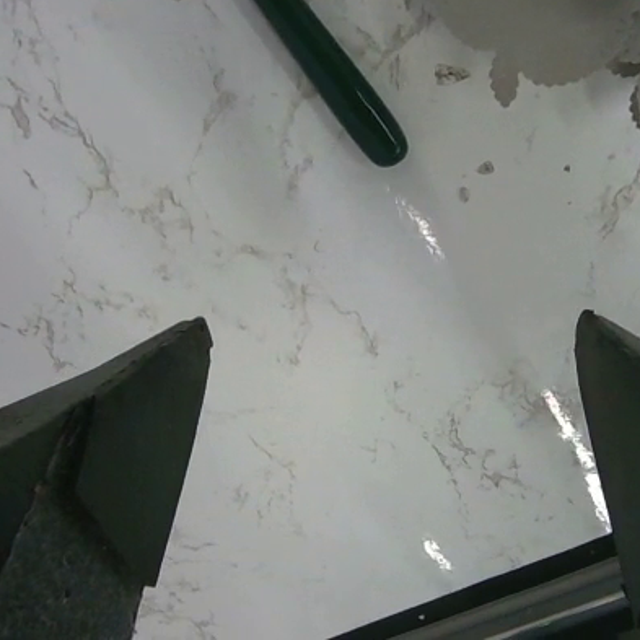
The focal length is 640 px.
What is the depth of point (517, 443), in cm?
26.7
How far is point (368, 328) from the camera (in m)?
0.243
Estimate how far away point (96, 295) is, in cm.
23.9
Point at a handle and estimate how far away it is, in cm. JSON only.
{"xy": [346, 90], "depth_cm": 19.6}
